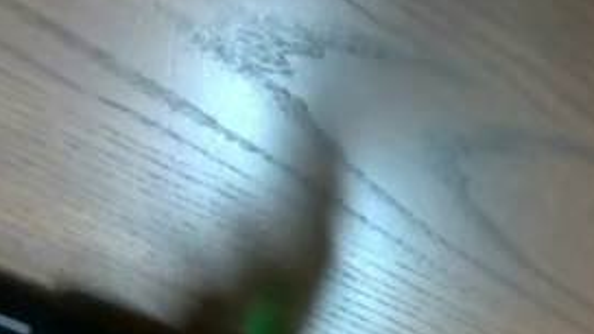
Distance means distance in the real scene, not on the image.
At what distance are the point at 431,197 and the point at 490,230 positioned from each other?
33 millimetres

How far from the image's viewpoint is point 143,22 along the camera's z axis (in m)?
0.310

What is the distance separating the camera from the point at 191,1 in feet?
0.991

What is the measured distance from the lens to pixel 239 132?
325 millimetres

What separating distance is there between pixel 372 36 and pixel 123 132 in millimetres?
121

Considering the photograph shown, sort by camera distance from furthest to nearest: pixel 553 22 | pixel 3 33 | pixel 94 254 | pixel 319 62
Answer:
pixel 94 254, pixel 3 33, pixel 319 62, pixel 553 22

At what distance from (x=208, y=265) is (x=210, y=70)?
0.100 meters

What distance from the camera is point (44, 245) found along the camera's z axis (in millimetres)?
370

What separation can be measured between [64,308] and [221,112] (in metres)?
0.143

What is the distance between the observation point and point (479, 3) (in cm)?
28.0

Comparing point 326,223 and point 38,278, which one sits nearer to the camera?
point 326,223

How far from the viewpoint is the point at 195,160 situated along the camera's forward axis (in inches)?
13.18

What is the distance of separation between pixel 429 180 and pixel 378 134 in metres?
0.032

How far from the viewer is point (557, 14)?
275 mm

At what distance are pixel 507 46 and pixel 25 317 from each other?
26.5 centimetres

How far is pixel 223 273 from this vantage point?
0.361 metres

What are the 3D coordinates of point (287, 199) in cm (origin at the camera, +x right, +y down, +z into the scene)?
(-0.3, 1.5, 33.5)

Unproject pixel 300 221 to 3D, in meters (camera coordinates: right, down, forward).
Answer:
(0.003, 0.026, 0.339)

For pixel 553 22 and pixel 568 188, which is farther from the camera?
pixel 568 188

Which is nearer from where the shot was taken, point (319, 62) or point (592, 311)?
point (319, 62)

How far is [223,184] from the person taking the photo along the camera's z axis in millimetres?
337

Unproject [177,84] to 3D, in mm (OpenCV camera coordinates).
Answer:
(-50, -36, 320)

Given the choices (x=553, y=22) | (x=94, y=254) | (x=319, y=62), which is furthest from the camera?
(x=94, y=254)
